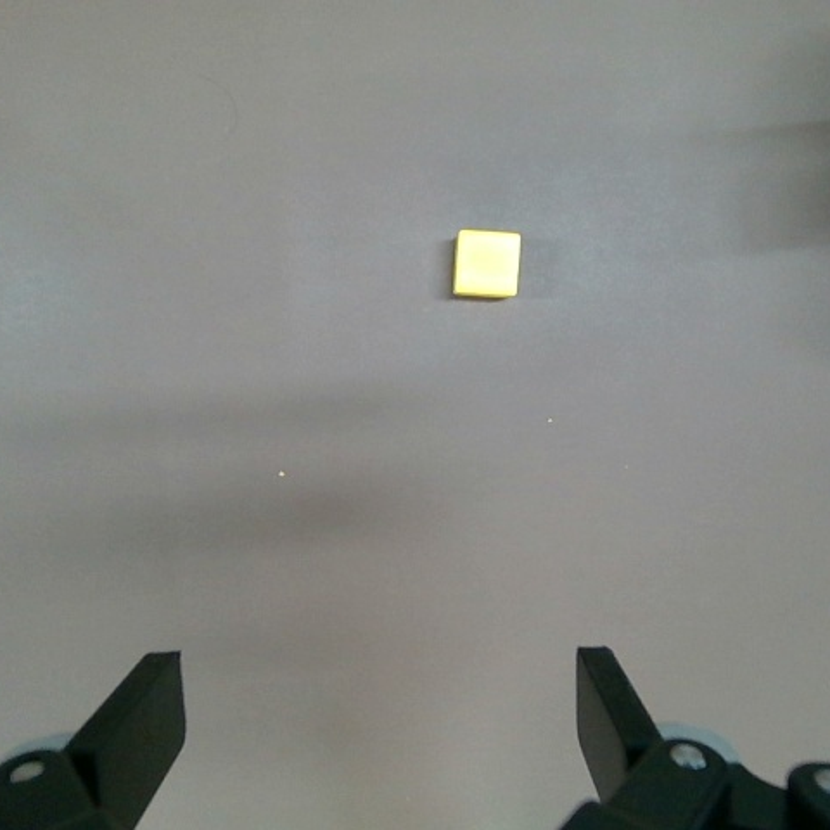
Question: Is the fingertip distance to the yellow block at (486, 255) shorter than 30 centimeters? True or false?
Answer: False

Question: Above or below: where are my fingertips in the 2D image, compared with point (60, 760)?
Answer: Above

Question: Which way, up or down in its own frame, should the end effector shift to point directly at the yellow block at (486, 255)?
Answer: Up

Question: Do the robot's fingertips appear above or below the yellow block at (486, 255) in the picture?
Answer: Below

